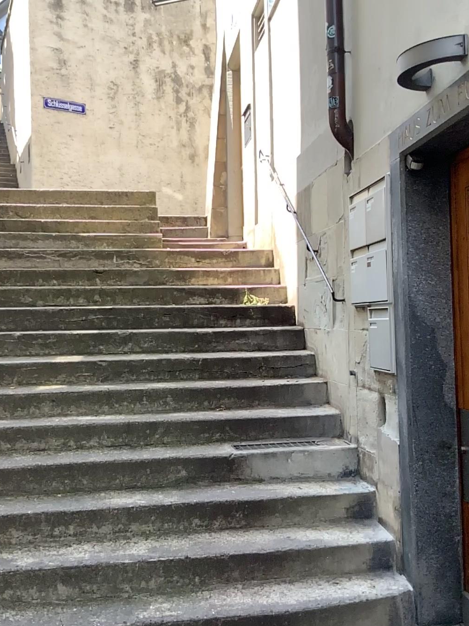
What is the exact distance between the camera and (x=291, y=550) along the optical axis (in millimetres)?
3535

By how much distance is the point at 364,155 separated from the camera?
3.92 meters

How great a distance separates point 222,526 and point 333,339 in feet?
4.98

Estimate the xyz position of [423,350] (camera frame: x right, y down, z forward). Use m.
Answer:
(0.87, 0.17, 3.42)

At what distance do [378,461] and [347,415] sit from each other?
0.54 meters

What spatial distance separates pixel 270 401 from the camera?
15.4 feet

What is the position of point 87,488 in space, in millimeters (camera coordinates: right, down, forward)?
(-770, 916, 3830)

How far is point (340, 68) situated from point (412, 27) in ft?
3.46

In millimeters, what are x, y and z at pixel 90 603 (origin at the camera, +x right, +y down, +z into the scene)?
(-621, 1251, 3164)

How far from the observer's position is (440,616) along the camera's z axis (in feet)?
11.3

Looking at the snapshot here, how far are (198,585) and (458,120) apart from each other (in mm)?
2263

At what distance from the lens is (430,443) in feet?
11.2

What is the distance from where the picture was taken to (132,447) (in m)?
4.17

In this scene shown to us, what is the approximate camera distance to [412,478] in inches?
136

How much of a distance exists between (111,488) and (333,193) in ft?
7.19

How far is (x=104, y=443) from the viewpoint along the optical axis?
418 cm

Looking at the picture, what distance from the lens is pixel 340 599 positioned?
327 centimetres
